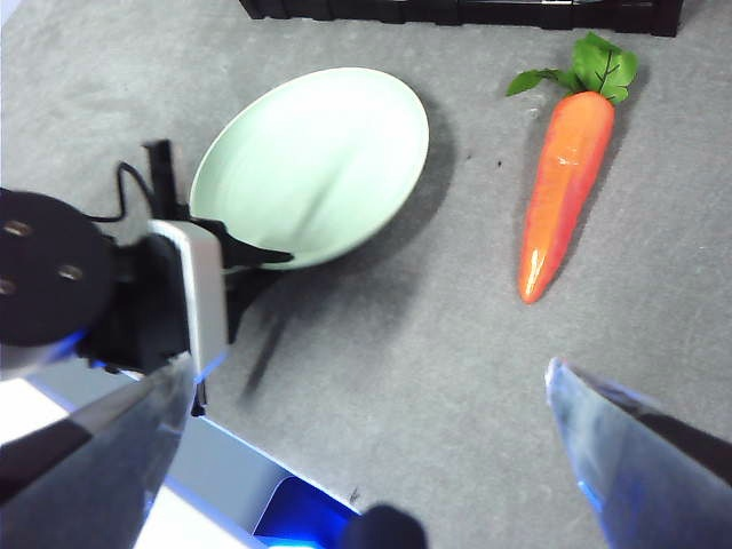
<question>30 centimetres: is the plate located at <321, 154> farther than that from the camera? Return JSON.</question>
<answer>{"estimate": true}</answer>
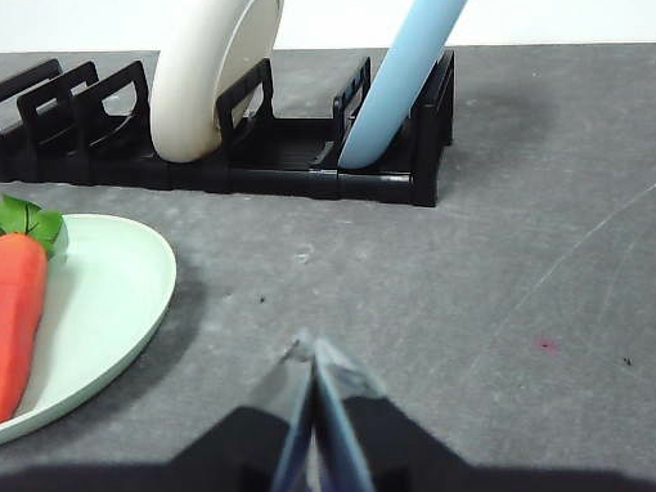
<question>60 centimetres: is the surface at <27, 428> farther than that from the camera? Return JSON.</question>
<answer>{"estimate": false}</answer>
